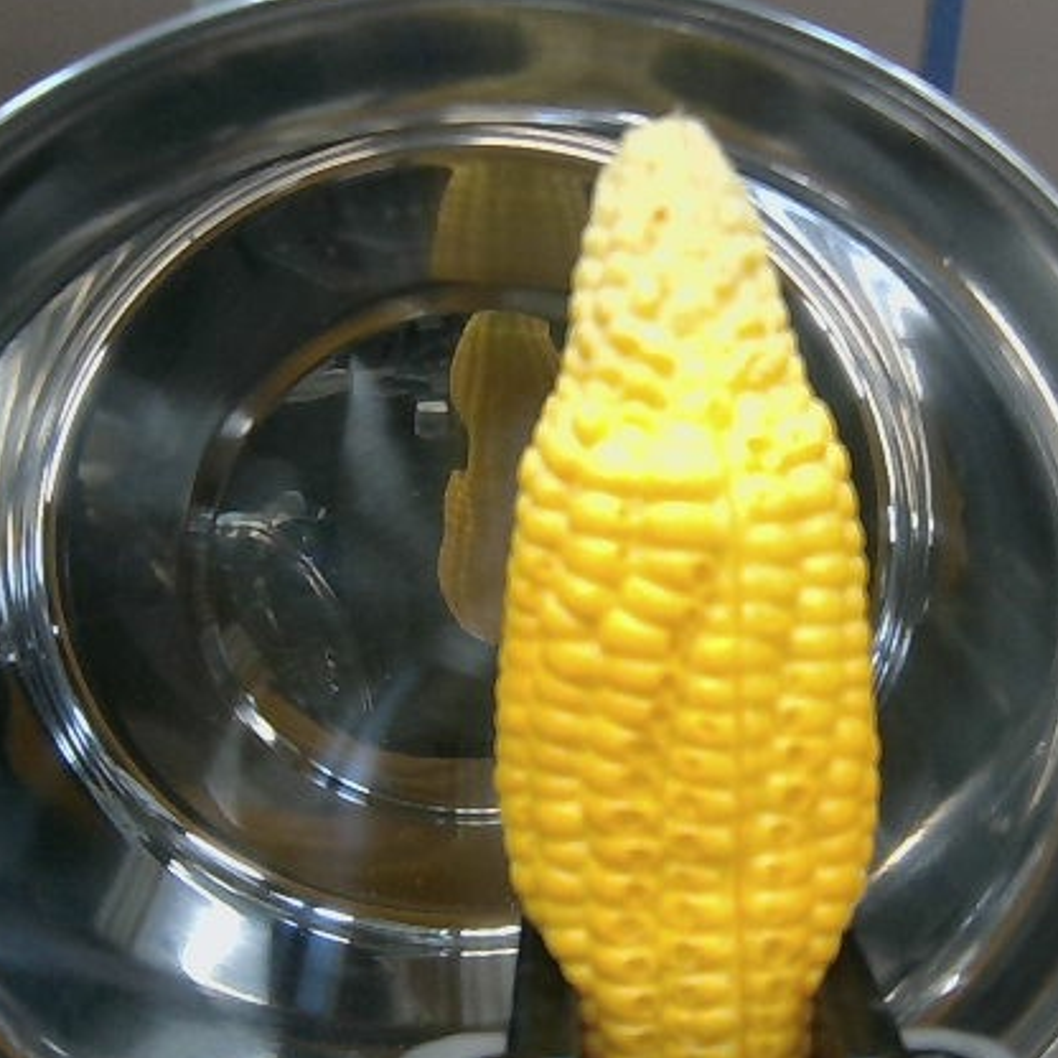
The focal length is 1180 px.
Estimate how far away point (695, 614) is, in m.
0.12
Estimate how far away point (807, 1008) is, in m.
0.13
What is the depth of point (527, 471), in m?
0.13
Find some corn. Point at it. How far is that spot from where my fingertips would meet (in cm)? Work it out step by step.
Where the fingertips would meet: pixel (680, 983), depth ≈ 16.0 cm
Corn: pixel (687, 703), depth ≈ 12.2 cm
Ahead = object depth - fingertip depth = 12.2 - 16.0 = -3.8 cm
Right of the fingertips ≈ -0.2 cm
Down from the fingertips ≈ -4.3 cm
Straight-line distance = √(ahead² + right² + down²) = √((-3.8)² + (-0.2)² + (-4.3)²) = 5.7 cm
